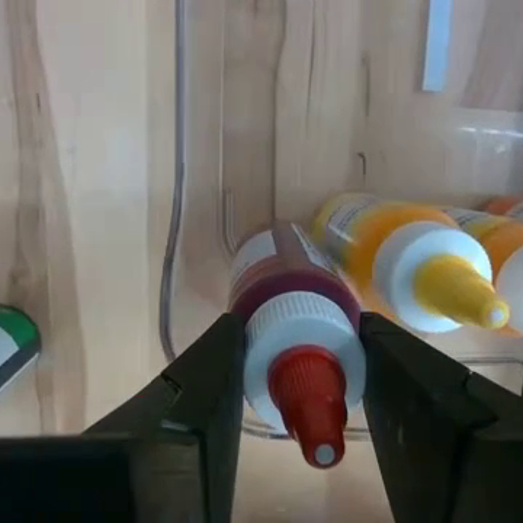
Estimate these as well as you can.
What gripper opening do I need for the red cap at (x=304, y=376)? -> 1.2 cm
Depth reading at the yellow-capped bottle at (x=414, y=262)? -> 11.6 cm
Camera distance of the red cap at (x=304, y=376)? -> 8.8 cm
